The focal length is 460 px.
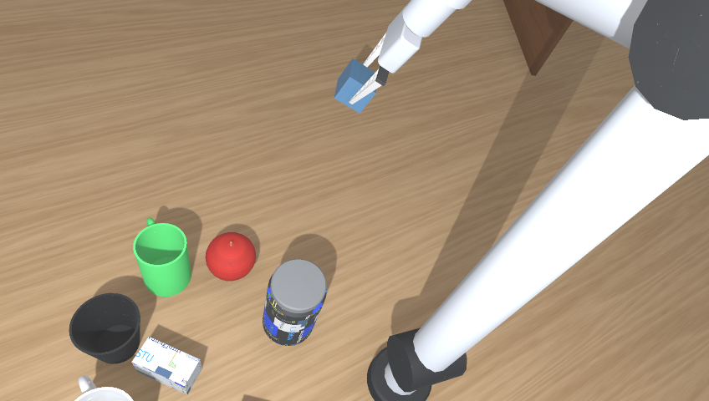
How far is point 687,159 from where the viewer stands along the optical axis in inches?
10.52

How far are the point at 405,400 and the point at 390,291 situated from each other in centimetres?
19.4

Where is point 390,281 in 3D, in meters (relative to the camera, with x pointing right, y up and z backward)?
(0.067, -0.148, -0.851)

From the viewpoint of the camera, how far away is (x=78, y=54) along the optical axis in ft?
3.267

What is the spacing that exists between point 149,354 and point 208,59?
693 mm

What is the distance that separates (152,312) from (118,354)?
0.350 feet

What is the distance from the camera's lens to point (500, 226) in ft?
3.218

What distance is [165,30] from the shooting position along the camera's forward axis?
109.8 cm

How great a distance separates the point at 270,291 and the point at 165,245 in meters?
0.220

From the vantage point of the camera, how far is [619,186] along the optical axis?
11.64 inches

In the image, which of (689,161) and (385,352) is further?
(385,352)

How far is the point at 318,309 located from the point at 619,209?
0.435 m

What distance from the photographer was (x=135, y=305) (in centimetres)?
64.3

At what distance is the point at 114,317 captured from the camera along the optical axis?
68.5 centimetres

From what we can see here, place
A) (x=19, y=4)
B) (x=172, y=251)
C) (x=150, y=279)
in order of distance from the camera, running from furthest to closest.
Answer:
1. (x=19, y=4)
2. (x=172, y=251)
3. (x=150, y=279)

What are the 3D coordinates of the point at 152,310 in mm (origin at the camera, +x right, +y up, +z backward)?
(-317, -173, -730)

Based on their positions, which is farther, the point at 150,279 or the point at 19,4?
the point at 19,4

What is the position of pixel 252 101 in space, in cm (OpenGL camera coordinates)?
(-22.7, 22.0, -102.9)

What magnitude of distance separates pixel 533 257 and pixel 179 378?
503 millimetres

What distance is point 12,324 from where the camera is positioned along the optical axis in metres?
0.676

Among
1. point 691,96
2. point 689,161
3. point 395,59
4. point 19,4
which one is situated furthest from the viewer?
point 19,4

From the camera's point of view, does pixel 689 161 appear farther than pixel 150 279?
No

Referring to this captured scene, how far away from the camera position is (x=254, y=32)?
3.823 ft
